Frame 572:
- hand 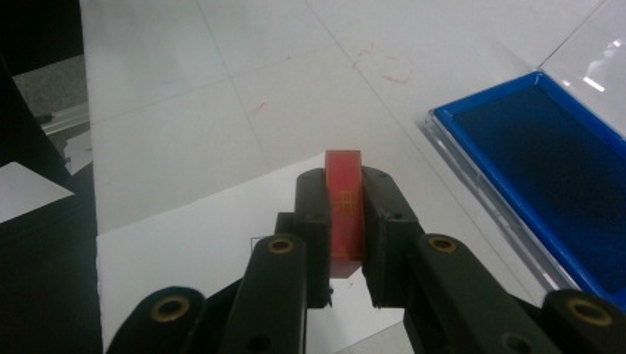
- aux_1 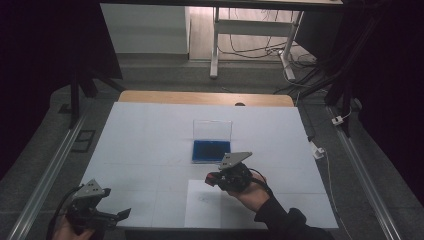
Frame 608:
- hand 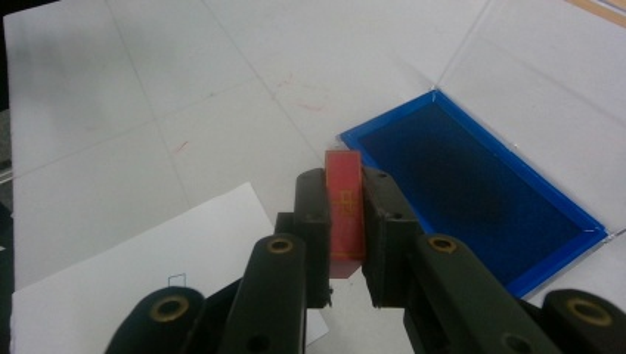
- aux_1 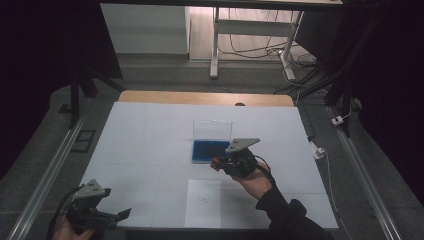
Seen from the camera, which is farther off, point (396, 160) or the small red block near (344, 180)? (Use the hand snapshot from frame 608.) point (396, 160)
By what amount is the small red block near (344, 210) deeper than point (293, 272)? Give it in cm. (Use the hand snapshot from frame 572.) approx. 2.9 cm
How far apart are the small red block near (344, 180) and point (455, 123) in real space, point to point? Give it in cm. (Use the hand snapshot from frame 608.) approx. 15.2 cm
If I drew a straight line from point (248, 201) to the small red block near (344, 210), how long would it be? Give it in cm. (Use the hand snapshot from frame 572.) approx. 11.1 cm
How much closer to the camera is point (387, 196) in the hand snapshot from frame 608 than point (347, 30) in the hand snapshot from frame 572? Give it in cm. 18.7 cm
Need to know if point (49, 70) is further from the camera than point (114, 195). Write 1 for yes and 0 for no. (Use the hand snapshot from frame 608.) 1
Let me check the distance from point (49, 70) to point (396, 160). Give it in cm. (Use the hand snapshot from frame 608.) approx. 32.9 cm
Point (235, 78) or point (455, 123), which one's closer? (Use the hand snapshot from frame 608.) point (455, 123)
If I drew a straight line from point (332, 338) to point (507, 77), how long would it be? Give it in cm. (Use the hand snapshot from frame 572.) approx. 21.6 cm
